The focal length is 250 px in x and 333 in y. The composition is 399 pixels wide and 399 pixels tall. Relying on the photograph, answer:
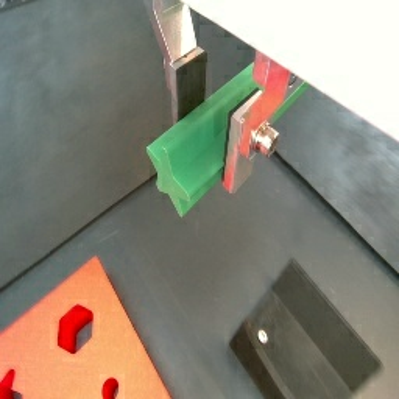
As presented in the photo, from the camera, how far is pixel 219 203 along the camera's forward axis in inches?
14.63

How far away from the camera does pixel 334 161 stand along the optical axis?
1.215ft

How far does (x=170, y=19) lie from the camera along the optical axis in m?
0.12

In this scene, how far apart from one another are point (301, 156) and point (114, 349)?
338mm

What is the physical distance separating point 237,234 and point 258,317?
0.09 metres

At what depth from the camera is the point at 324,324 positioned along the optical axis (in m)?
0.28

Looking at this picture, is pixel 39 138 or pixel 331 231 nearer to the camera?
pixel 39 138

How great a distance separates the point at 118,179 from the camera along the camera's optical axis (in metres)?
0.35

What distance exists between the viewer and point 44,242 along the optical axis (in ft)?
1.02

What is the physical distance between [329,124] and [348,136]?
3.0 centimetres

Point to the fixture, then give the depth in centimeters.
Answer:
(304,345), 28.4 centimeters

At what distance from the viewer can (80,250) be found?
32.6 cm

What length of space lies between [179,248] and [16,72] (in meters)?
0.25

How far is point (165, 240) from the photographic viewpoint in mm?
339

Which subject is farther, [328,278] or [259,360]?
[328,278]

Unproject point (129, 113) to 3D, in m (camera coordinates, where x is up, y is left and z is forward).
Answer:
(0.095, 0.093, 0.349)

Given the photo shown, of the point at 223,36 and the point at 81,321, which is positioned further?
the point at 223,36

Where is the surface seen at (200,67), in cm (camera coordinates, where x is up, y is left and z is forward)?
(5.8, -0.3, 14.1)
